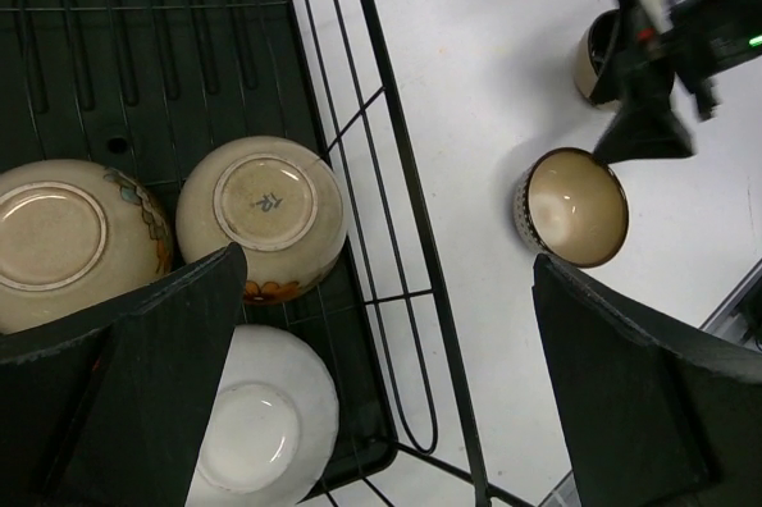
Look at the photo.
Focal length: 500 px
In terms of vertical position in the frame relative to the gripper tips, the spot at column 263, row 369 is further down.
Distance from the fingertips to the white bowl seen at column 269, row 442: 175 mm.
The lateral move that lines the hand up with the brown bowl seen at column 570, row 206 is 165 mm right.
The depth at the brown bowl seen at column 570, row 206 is 501 mm.
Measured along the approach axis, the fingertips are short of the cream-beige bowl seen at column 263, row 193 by 112 mm.
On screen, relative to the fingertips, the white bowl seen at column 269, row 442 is lower.
